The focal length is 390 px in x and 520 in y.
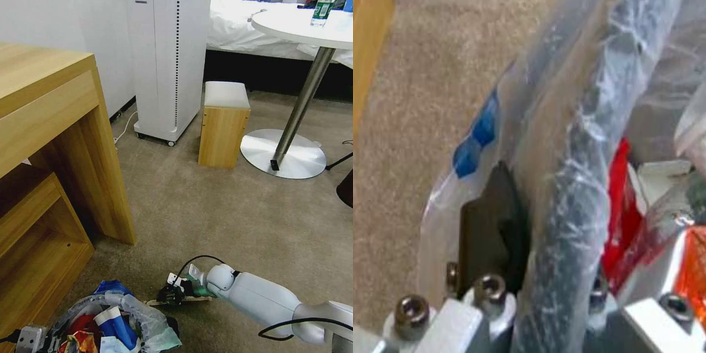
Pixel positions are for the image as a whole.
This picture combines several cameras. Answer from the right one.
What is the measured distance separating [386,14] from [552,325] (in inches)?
18.29

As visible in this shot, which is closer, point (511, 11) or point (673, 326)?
point (673, 326)

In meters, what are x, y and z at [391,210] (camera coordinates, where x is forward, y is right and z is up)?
(0.411, -0.150, -0.028)

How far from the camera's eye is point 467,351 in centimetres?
8.1

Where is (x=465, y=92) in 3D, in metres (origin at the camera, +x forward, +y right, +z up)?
(0.472, -0.078, 0.076)

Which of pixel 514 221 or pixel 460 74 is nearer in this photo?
pixel 514 221

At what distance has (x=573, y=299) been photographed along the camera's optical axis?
0.092 meters

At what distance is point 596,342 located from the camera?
0.102 m

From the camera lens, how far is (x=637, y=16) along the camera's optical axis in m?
0.098

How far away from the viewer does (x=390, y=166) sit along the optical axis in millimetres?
428

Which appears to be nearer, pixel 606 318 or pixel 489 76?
pixel 606 318

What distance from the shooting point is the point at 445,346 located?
0.263 feet

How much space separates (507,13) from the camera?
519mm

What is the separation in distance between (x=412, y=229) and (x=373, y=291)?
6.3 cm

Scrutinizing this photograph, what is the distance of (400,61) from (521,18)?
0.161m

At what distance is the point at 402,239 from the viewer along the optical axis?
1.317 feet
